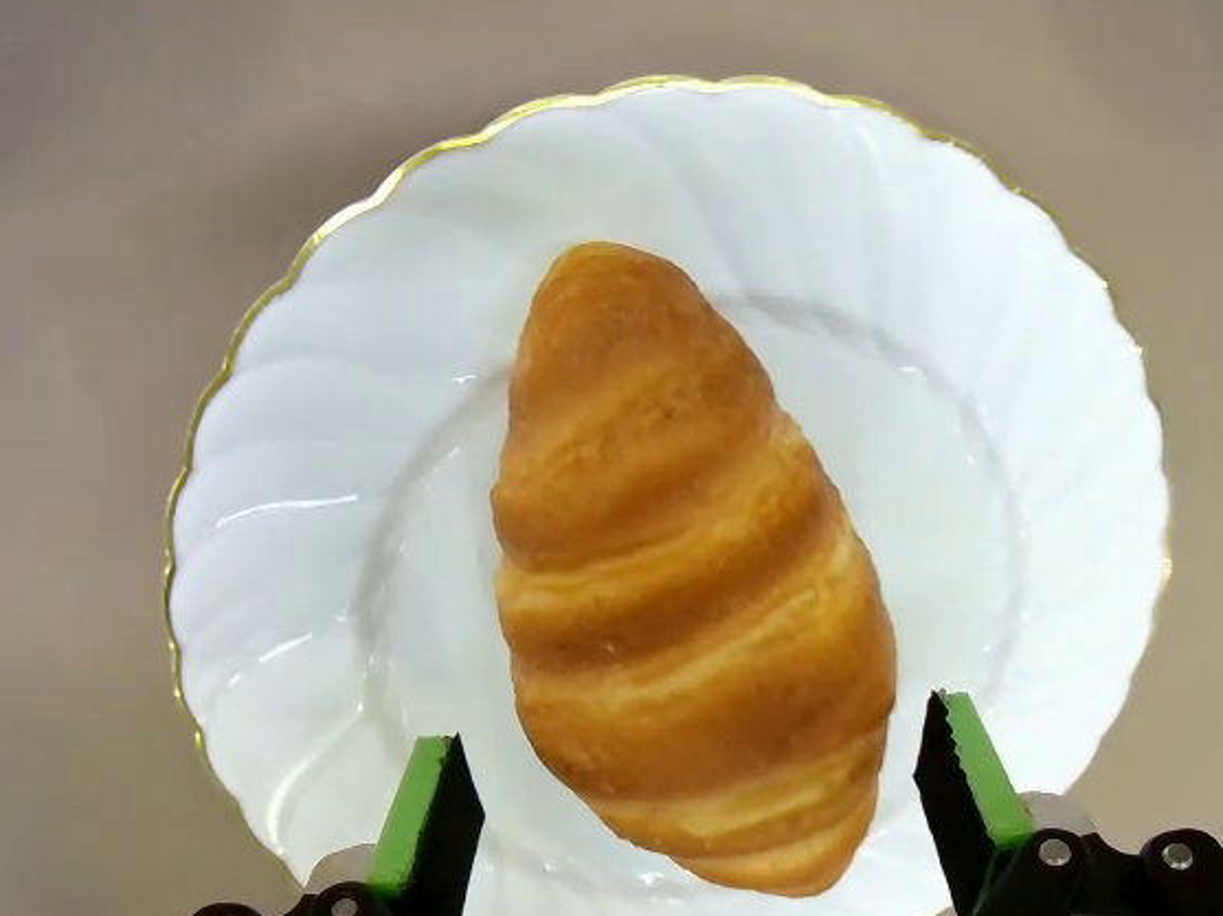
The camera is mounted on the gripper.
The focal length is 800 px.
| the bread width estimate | 0.062 m |
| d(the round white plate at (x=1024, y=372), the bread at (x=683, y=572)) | 0.087 m |
